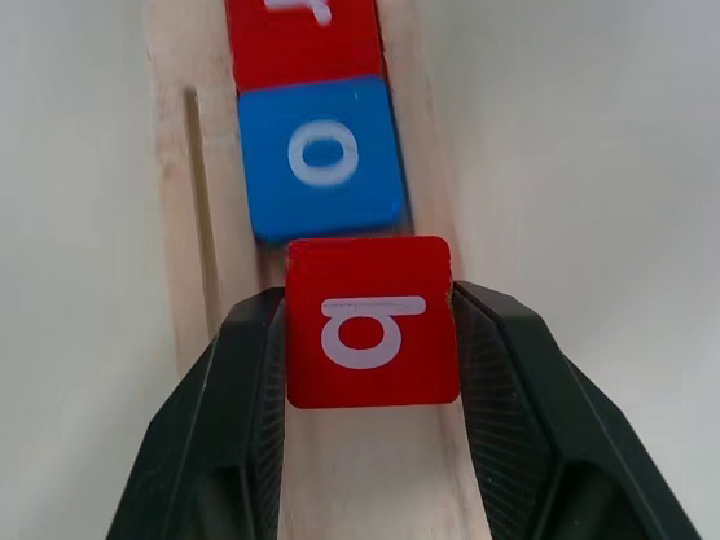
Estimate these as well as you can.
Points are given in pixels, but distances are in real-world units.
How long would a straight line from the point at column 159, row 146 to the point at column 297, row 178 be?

My estimate is 3.3 centimetres.

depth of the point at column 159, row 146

I'd estimate 10.5 centimetres.

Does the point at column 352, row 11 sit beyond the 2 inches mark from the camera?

Yep.

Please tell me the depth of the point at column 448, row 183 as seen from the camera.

The depth is 11.4 centimetres.

